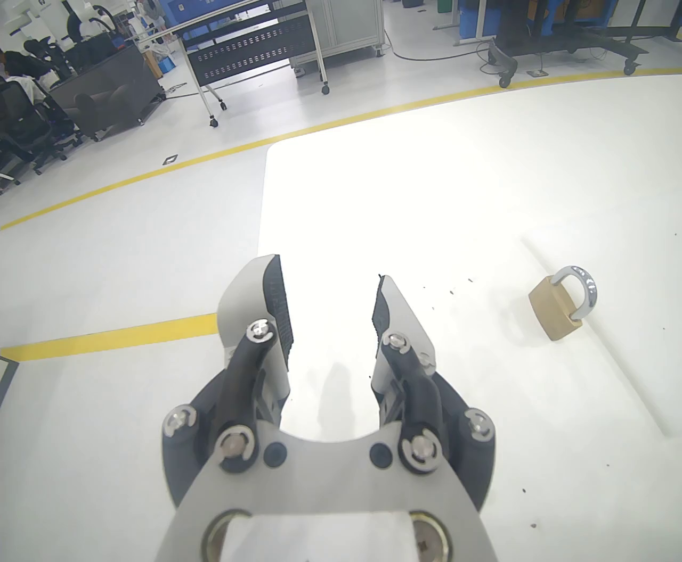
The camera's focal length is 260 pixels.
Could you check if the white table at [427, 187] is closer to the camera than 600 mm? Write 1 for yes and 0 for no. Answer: 1
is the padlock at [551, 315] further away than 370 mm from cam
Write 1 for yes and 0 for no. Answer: 0
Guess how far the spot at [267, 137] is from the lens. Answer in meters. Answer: Approximately 1.93 m.
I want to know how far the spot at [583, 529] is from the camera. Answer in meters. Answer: Approximately 0.14 m.
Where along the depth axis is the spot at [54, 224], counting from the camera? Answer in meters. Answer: Approximately 1.92 m.
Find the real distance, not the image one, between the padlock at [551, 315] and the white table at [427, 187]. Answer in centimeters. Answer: Approximately 20 cm.
